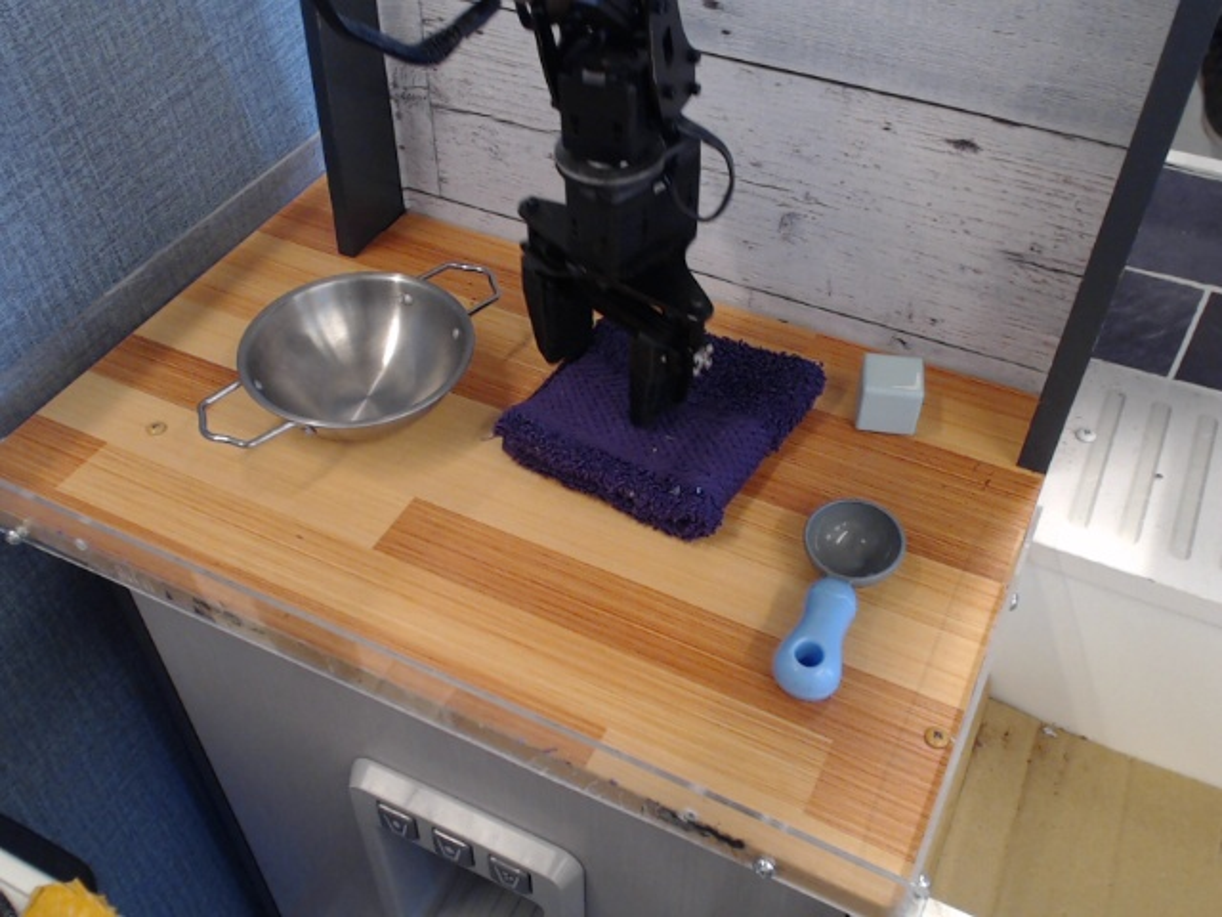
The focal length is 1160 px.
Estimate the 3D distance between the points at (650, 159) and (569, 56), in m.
0.045
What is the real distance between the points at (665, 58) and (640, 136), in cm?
3.0
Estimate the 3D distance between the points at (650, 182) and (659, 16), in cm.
6.8
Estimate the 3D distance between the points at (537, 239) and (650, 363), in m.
0.078
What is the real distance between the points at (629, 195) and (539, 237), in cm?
6.9
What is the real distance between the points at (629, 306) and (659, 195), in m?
0.047
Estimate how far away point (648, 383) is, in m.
0.448
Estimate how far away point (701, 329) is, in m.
0.446
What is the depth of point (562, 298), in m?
0.492
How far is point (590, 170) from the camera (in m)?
0.406
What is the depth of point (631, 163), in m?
0.404
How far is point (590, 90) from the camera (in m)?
0.389
